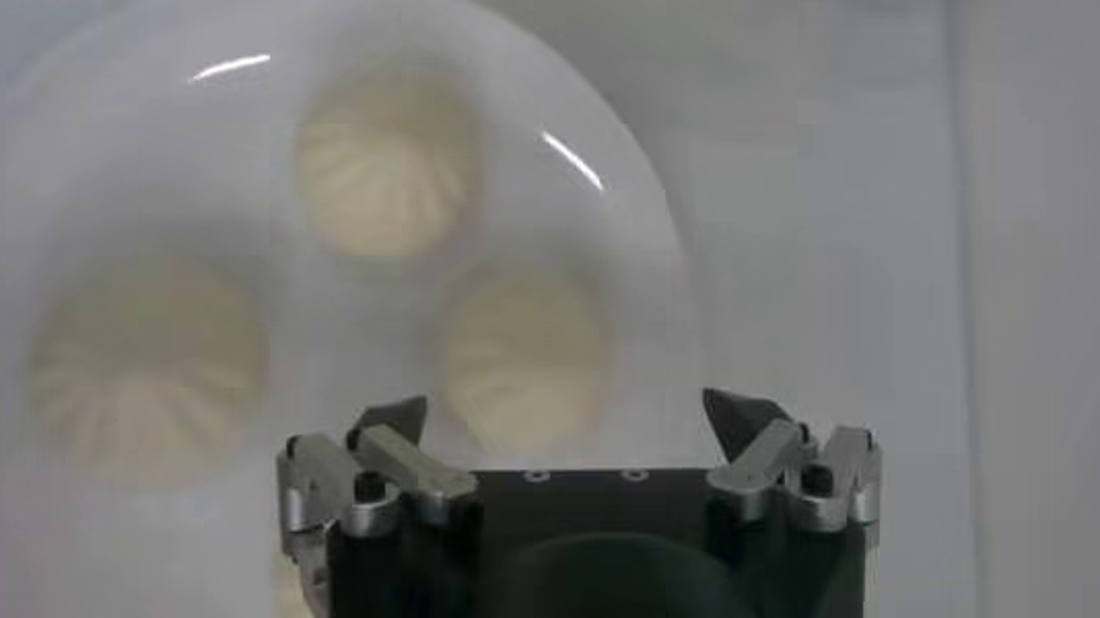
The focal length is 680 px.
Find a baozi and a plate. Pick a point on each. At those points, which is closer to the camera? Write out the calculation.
Baozi: pixel (526, 355), depth ≈ 33.2 cm
Plate: pixel (184, 87), depth ≈ 28.1 cm
Comparison: 28.1 < 33.2
Closer to the camera: plate
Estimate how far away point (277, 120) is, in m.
0.299
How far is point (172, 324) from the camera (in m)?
0.278
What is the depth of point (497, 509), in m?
0.151
